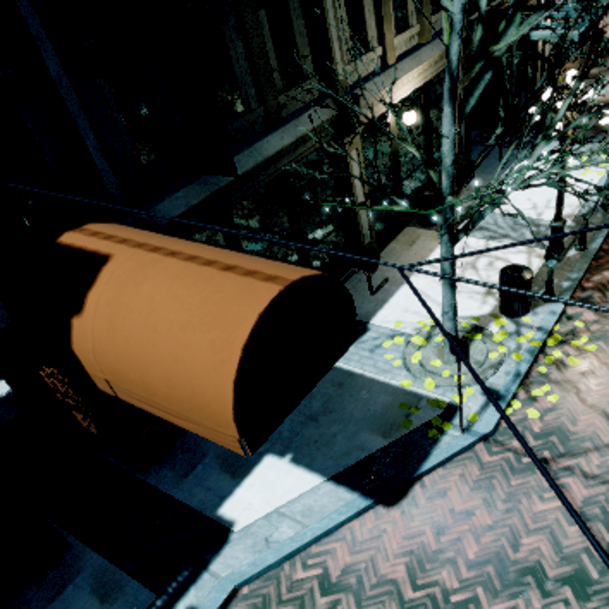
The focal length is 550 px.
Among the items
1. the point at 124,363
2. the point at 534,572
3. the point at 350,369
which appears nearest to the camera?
the point at 124,363

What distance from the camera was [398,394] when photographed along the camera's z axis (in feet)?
30.9

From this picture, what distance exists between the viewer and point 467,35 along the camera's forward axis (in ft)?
45.1

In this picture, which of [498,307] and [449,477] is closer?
[449,477]

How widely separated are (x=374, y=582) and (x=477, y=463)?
244 cm

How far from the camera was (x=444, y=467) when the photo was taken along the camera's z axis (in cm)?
812

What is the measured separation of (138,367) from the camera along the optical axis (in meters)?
5.56

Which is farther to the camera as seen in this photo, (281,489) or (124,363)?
(281,489)

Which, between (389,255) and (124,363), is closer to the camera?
(124,363)

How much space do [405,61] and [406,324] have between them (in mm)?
5520

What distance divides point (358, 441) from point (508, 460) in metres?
2.40

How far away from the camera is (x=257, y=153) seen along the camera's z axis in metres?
9.68

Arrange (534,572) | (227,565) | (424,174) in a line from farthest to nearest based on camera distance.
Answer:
1. (424,174)
2. (227,565)
3. (534,572)

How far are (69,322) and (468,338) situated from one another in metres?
6.87

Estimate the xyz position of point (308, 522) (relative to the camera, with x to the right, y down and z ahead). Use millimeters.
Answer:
(64, 3213, 7747)

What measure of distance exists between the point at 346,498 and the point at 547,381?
13.4 feet

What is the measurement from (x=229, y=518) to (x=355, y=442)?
7.46 feet

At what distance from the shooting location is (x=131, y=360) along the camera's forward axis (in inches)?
221

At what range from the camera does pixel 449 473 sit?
799 cm

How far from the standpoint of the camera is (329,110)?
35.6 feet

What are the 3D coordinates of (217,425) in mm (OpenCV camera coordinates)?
(-787, 1150, 5110)

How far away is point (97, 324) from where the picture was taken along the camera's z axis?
591 cm

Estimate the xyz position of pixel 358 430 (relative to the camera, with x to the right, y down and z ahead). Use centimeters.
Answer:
(92, 215, 896)
